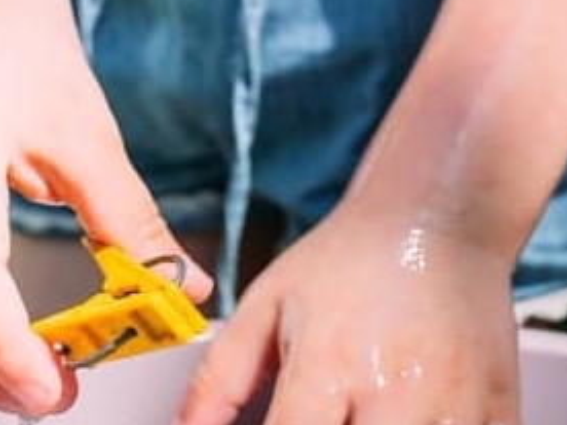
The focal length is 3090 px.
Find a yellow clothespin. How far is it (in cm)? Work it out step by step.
Pixel: (124, 313)
Edges: (44, 339), (183, 292)
Span in pixels = sqrt((183 - 44)^2 + (339 - 292)^2) = 147 px
Real span: about 4.6 cm
Depth = focal length * real span / span in pixels = 3090 * 4.6 / 147 = 96.7 cm
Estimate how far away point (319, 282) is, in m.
1.015
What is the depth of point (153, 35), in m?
1.247
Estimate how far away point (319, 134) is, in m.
1.236
